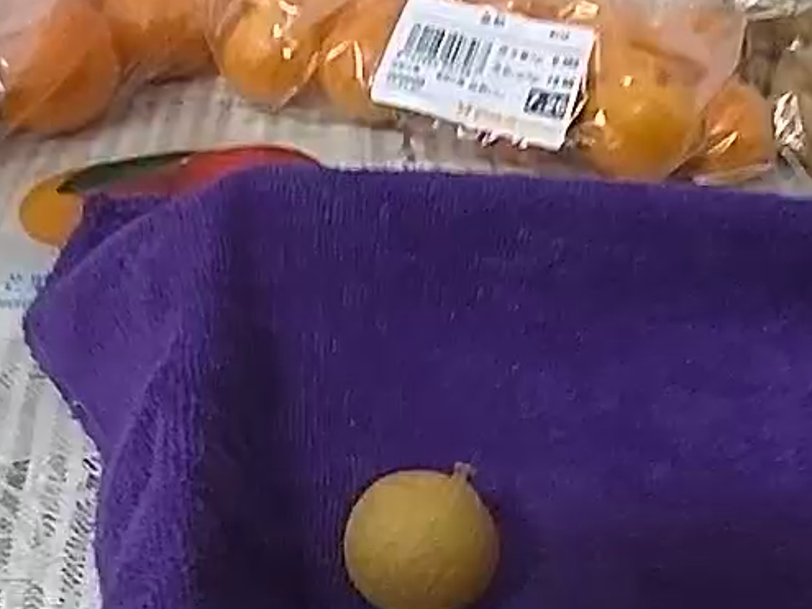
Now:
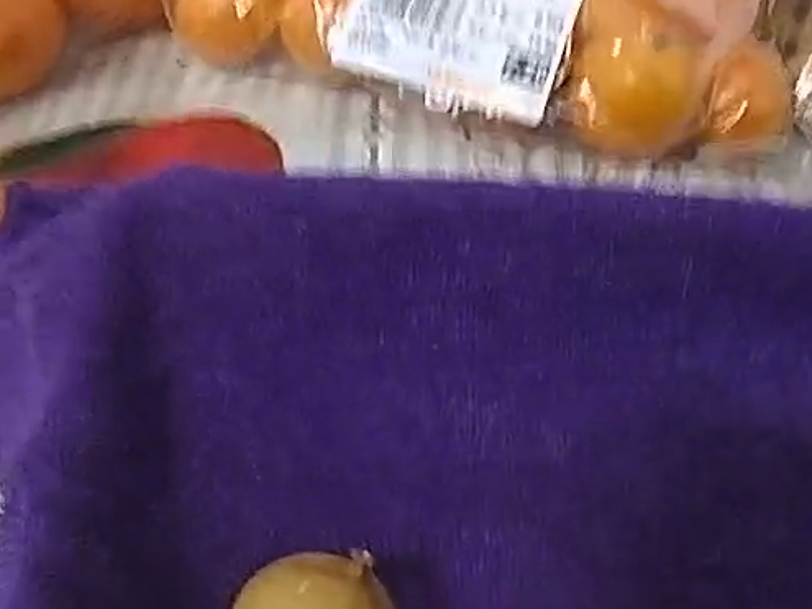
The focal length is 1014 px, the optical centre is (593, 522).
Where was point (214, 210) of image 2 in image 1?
[305, 195]
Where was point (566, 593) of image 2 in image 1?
[631, 519]
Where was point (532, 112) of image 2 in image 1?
[554, 140]
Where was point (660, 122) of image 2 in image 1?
[666, 146]
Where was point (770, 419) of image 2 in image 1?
[785, 383]
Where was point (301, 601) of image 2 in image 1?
[420, 497]
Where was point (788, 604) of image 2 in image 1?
out of view
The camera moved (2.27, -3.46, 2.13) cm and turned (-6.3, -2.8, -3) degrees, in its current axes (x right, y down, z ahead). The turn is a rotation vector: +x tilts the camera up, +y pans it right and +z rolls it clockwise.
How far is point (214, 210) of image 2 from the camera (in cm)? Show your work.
Same point in image 1: (305, 195)
Lens distortion: too large to triangulate
Estimated depth ≈ 16.5 cm
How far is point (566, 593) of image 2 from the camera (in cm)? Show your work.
Same point in image 1: (631, 519)
Lens distortion: small
Corrected for the turn = (631, 519) rotated by (6.3, 2.8, 3) degrees = (684, 410)
Parallax in y = 410 - 593 = -183 px
Pixels from centre = 410 - 522 = -112 px
Depth = (focal length × move down - pixels from centre × move ahead) / parallax = (1014 × (-3.46) - (-112) × 2.13) / (-183) = (-3508.44 - (-238.56)) / (-183) = -3269.88 / (-183) = 17.9 cm
